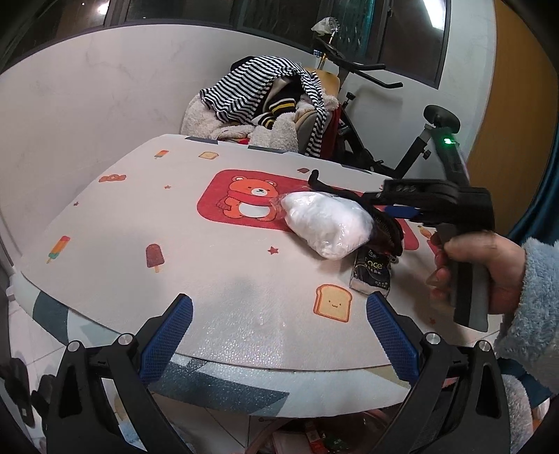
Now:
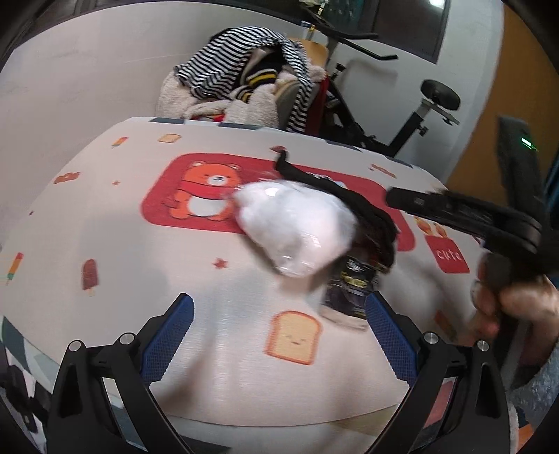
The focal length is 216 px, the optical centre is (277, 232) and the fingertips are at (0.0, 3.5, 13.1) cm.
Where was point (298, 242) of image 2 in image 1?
[335, 230]
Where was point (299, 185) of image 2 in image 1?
[330, 195]
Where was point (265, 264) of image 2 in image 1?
[307, 252]
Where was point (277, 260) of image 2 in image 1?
[318, 245]
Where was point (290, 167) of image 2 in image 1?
[320, 184]
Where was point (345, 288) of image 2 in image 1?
[368, 268]
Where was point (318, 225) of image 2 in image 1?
[347, 220]
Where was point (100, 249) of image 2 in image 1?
[162, 236]
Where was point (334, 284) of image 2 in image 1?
[360, 265]
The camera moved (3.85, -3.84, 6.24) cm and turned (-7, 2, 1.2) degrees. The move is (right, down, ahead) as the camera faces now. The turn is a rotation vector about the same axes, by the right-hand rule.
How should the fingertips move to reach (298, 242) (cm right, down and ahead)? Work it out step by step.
In image 1: (335, 230)
Lens distortion: small
Corrected for the turn = (335, 230) rotated by (7, -2, -1.2) degrees = (327, 202)
Disparity in y = 202 - 242 = -40 px
Pixels from centre = 202 - 232 = -30 px
Depth = (focal length * move down - pixels from centre * move ahead) / disparity = (216 * (-3.84) - (-30) * 6.24) / (-40) = (-829.44 - (-187.2)) / (-40) = -642.24 / (-40) = 16.1 cm
Right of the camera = (x - centre x) * depth / focal length = (298 - 277) * 16.1 / 216 = 1.6 cm
Down from the camera = (y - centre y) * depth / focal length = (242 - 232) * 16.1 / 216 = 0.7 cm
Offset = (right, down, depth) - fingertips = (1.6, 0.7, 16.1) - (0.0, 3.5, 13.1) = (1.6, -2.8, 3.0) cm
Is that point where the fingertips would close? no
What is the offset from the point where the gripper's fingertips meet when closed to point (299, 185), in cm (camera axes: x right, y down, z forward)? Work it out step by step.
In image 1: (330, 195)
Lens distortion: too large to triangulate
Depth: about 20.8 cm
Right of the camera = (x - centre x) * depth / focal length = (299 - 277) * 20.8 / 216 = 2.1 cm
Down from the camera = (y - centre y) * depth / focal length = (185 - 232) * 20.8 / 216 = -4.5 cm
Offset = (right, down, depth) - fingertips = (2.1, -4.5, 20.8) - (0.0, 3.5, 13.1) = (2.1, -8.0, 7.7) cm
Is that point where the fingertips would close? no
